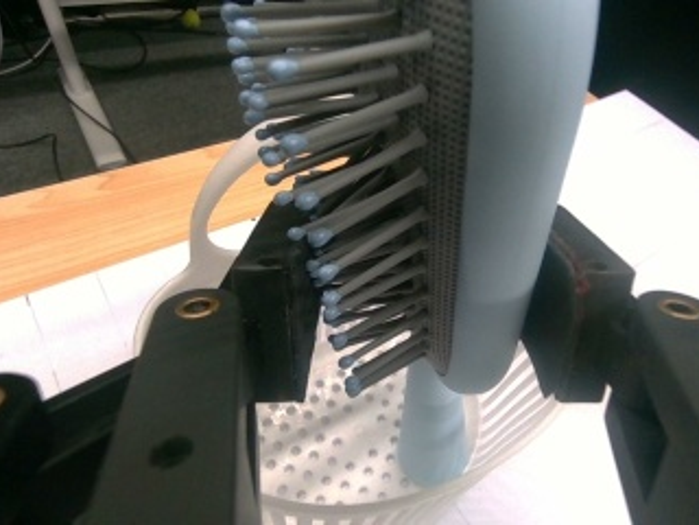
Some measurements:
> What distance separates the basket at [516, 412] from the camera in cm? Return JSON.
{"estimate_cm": 23.1}
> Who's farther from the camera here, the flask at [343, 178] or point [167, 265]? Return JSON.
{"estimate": null}
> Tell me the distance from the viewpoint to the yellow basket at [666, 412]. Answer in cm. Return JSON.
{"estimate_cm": null}
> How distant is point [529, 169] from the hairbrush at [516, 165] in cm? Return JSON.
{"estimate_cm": 0.2}
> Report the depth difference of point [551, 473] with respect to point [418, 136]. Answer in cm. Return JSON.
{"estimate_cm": 14.1}
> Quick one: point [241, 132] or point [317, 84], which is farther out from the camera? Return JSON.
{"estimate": "point [241, 132]"}
